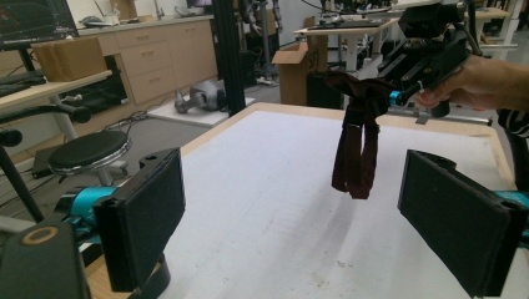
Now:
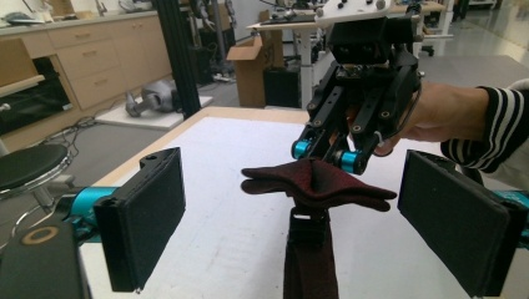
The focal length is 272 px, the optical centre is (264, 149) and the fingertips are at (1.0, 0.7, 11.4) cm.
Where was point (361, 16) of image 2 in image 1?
[424, 3]
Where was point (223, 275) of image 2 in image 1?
[277, 238]
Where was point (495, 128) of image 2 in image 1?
out of view
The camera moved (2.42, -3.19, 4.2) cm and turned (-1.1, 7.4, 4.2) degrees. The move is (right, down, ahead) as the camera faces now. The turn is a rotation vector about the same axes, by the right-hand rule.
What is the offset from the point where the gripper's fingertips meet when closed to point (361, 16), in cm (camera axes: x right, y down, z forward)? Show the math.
In image 1: (424, 3)
Lens distortion: small, but the parallax is too slight for a reliable depth
Estimated depth ≈ 17.9 cm
Right of the camera = (x - centre x) × depth / focal length = (361 - 264) × 17.9 / 272 = 6.4 cm
Down from the camera = (y - centre y) × depth / focal length = (16 - 149) × 17.9 / 272 = -8.8 cm
From the fingertips = (right, down, depth) - fingertips = (6.4, -8.8, 17.9) - (1.0, 0.7, 11.4) = (5.4, -9.5, 6.5) cm
Between the fingers? no
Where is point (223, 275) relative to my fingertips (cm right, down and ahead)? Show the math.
In image 1: (277, 238)
Lens distortion: small
Corrected for the turn = (277, 238) rotated by (1.1, -7.4, -4.2) degrees = (248, 232)
Disparity in y = 232 - 275 = -43 px
Pixels from centre = 232 - 149 = 83 px
Depth = (focal length × move down - pixels from centre × move ahead) / disparity = (272 × (-3.19) - 83 × 4.2) / (-43) = (-867.68 - 348.6) / (-43) = -1216.28 / (-43) = 28.3 cm
Right of the camera ≈ -4.3 cm
Down from the camera ≈ 13.4 cm
From the fingertips = (right, down, depth) - fingertips = (-4.3, 13.4, 28.3) - (1.0, 0.7, 11.4) = (-5.3, 12.7, 16.9) cm
Between the fingers? no
